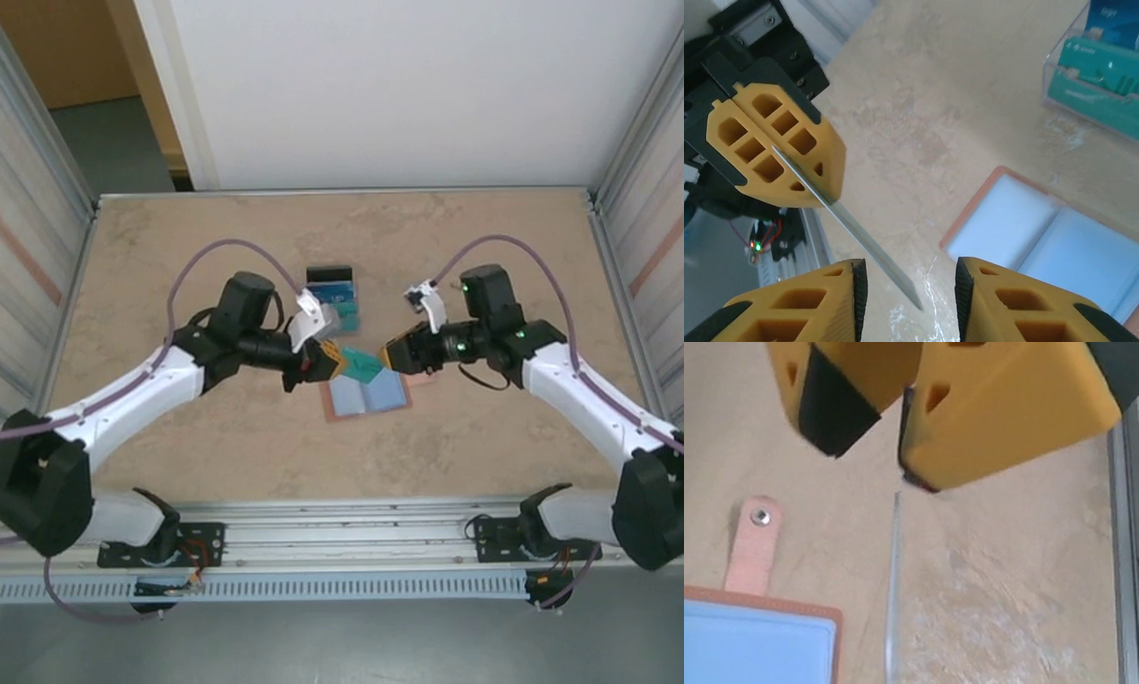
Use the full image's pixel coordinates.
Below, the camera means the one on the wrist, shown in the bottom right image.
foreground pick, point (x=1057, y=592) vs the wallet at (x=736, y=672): The wallet at (x=736, y=672)
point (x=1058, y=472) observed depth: 42.2 centimeters
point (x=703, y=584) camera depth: 28.9 centimeters
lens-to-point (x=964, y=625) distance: 32.2 centimeters
